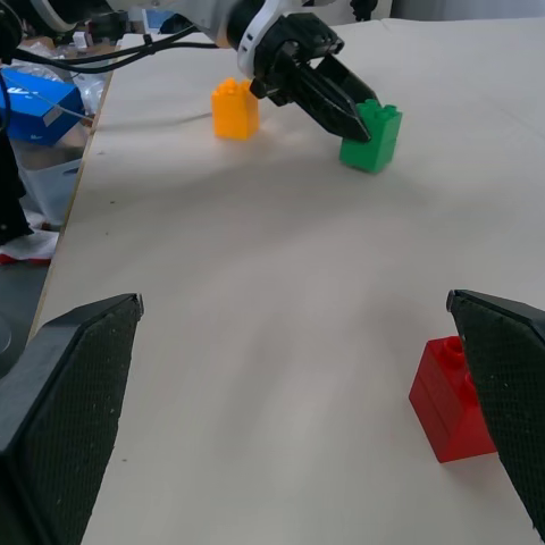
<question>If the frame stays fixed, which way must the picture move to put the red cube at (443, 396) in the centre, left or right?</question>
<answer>left</answer>
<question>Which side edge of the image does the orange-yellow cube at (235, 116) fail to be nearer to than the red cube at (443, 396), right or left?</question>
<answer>right</answer>
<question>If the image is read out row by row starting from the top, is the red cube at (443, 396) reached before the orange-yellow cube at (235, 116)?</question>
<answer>no</answer>
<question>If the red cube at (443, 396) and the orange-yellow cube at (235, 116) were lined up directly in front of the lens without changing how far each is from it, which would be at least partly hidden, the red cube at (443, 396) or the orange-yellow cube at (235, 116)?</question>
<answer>the orange-yellow cube</answer>
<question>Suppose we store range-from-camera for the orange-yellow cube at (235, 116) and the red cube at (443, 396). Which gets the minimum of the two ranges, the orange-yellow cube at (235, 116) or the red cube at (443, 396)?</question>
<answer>the red cube</answer>
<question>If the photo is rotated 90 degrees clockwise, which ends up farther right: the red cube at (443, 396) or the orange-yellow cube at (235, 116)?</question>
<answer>the orange-yellow cube</answer>
